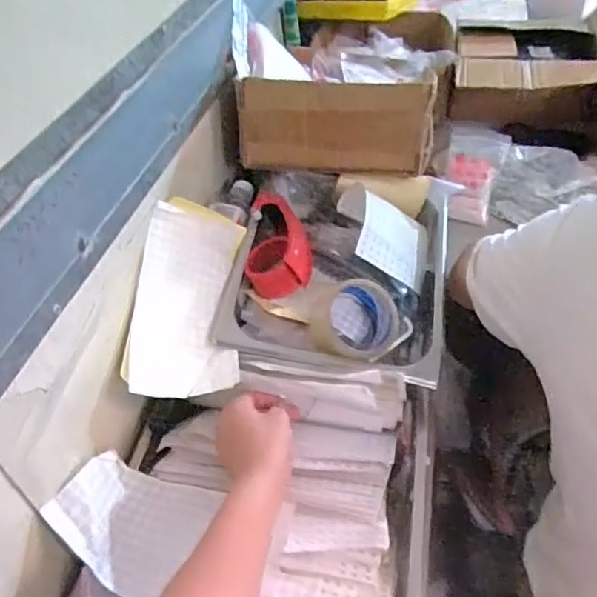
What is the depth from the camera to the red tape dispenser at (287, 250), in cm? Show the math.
Opposite edges: (281, 196), (268, 299)
Actual span across the line of sight ≈ 13.1 cm
Span in pixels = √((281 - 268)² + (299 - 196)²) = 104 px
Focal length ≈ 580 px
Depth = focal length × actual span / span in pixels = 580 × 13.1 / 104 = 73.1 cm
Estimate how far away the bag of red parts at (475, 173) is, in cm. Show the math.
Opposite edges: (484, 126), (459, 221)
Actual span across the line of sight ≈ 15.5 cm
Span in pixels = √((484 - 459)² + (221 - 126)²) = 98 px
Depth = focal length × actual span / span in pixels = 580 × 15.5 / 98 = 91.7 cm
